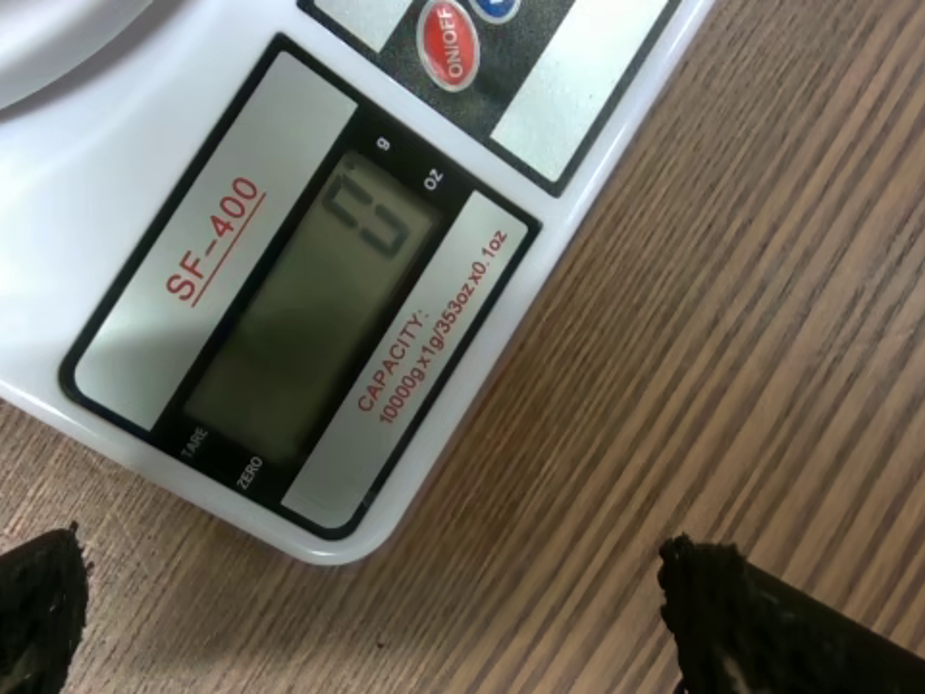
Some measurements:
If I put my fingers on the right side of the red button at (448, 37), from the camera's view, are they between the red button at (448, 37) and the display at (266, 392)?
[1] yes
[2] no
2
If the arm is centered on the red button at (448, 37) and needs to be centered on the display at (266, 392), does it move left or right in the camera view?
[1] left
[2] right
1
